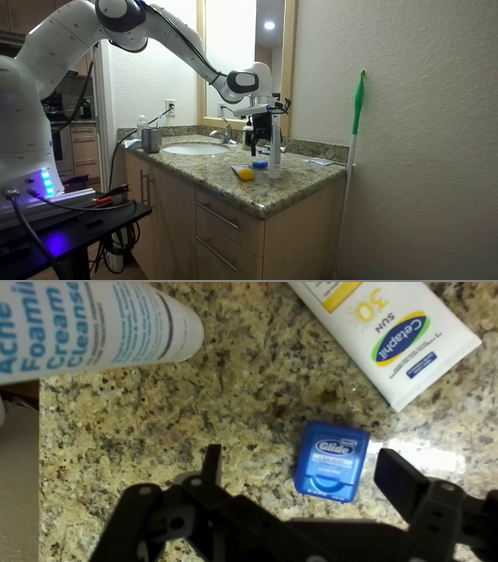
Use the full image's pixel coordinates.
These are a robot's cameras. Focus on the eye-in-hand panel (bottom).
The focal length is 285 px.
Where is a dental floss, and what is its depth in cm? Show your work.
Location: (332, 463)
Edges: (322, 498), (338, 425)
Apparent size = √((338 − 322)² + (498 − 425)²) = 75 px
Physical size ≈ 4.9 cm
Distance = focal length × physical size ÷ apparent size = 285 × 4.9 ÷ 75 = 18.6 cm
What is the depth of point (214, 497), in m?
0.10
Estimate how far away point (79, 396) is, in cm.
22.7
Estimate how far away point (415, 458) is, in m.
0.19
